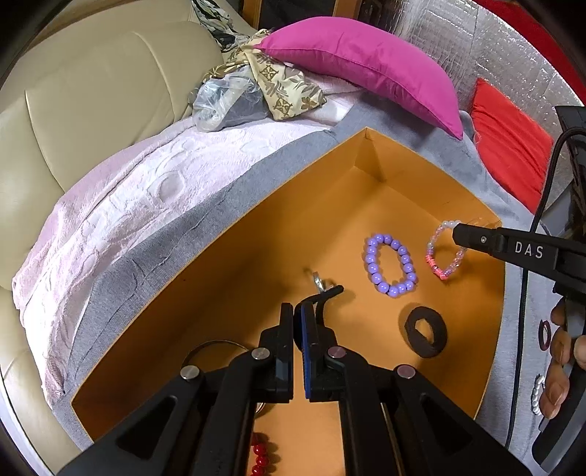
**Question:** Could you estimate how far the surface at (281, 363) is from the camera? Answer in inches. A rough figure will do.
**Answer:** 3 inches

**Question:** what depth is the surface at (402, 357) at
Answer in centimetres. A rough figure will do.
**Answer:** 15 centimetres

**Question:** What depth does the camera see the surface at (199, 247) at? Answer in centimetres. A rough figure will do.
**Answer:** 19 centimetres

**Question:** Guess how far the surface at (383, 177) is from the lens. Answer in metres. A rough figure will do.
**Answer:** 0.25 metres

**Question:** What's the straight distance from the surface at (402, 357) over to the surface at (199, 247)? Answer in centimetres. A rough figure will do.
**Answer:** 19 centimetres

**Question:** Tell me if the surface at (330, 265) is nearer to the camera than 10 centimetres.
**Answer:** no

